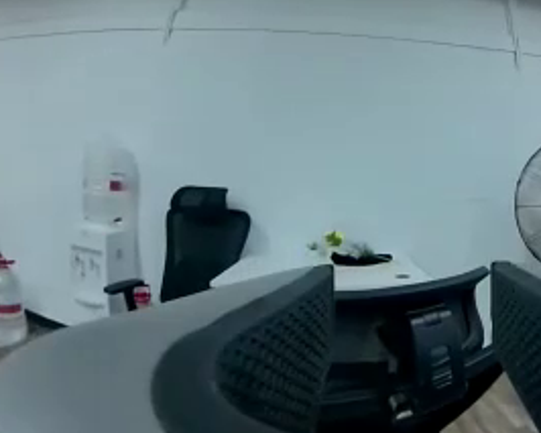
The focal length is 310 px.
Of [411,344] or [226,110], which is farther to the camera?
[226,110]

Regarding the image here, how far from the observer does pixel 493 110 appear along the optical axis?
1.65 m

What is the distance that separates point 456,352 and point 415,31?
2.14m

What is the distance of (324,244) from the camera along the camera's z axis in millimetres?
1884

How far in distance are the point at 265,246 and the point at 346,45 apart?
1.42m

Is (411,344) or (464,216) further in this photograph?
(464,216)

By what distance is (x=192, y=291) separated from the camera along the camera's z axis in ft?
6.45

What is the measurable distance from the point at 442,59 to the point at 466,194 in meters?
0.98

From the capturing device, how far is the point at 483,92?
1.65 m

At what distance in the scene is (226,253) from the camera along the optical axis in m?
1.94

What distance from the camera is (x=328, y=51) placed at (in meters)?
1.87

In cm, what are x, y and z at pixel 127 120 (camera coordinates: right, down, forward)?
(-101.4, -58.6, 218.4)

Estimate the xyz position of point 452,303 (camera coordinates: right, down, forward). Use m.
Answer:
(0.286, 0.166, 0.474)

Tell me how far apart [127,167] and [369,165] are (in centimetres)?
154.8

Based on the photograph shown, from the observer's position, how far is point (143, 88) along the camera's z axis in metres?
2.15

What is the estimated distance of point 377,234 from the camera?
6.220ft

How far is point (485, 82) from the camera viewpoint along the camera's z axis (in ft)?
5.39

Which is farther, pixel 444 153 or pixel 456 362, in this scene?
pixel 444 153

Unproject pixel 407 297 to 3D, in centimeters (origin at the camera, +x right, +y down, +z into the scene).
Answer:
(16.7, 11.4, 38.7)

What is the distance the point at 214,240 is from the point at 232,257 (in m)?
0.14

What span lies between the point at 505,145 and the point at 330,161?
48.69 inches
